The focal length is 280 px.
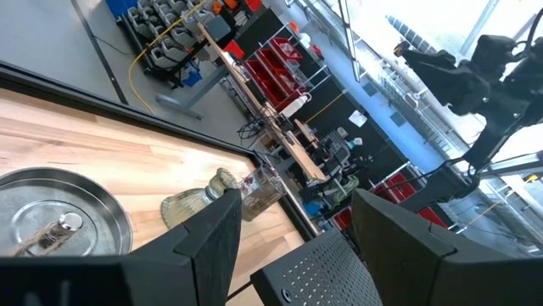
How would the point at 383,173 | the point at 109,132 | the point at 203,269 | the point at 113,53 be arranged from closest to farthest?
1. the point at 203,269
2. the point at 109,132
3. the point at 113,53
4. the point at 383,173

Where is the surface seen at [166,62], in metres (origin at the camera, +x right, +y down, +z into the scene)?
(-1.129, -0.982, 2.885)

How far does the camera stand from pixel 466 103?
393mm

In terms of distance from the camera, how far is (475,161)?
0.633 m

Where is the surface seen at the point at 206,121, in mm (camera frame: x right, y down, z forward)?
(-815, -409, 3339)

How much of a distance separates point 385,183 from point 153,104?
352.1 cm

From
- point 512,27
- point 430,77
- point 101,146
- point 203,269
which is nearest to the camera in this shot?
point 203,269

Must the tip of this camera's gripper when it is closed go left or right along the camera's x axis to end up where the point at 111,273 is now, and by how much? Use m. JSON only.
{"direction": "left", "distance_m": 0.031}

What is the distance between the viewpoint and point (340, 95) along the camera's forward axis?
4.787 meters

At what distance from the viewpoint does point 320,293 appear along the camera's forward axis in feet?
0.774

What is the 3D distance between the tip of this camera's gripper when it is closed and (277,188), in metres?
0.431

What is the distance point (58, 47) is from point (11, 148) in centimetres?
231.7

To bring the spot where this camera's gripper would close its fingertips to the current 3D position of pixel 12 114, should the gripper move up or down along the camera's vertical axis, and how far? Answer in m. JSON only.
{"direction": "up", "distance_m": 0.060}

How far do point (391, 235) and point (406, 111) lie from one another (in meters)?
4.899

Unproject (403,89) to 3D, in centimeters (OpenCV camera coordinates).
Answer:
(209.1, -106.2, 440.3)

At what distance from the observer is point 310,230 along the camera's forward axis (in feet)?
2.569

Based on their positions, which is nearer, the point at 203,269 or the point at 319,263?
the point at 203,269

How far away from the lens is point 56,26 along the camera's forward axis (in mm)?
2128

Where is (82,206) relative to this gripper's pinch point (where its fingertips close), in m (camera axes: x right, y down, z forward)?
(-0.129, 0.012, 0.060)

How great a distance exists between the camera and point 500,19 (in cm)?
298.4

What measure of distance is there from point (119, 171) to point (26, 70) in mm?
145

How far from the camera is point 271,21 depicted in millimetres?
4794

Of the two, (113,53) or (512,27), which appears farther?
(512,27)

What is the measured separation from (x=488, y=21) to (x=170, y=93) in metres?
3.704

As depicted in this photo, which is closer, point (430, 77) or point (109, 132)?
point (109, 132)

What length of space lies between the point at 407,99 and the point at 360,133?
90.2 cm

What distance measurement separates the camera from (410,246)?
6.9cm
